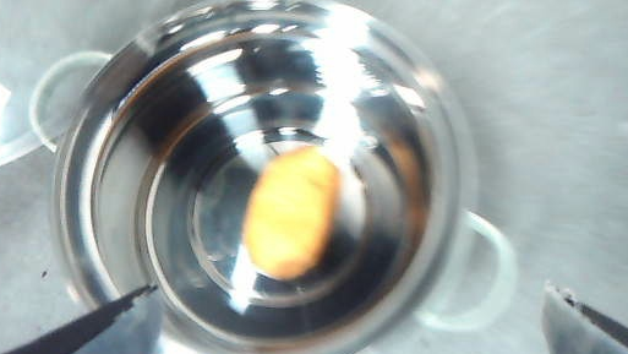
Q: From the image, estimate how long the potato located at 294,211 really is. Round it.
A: Approx. 9 centimetres
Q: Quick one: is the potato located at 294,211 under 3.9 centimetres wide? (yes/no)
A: No
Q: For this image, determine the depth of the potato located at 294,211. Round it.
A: Approx. 34 centimetres
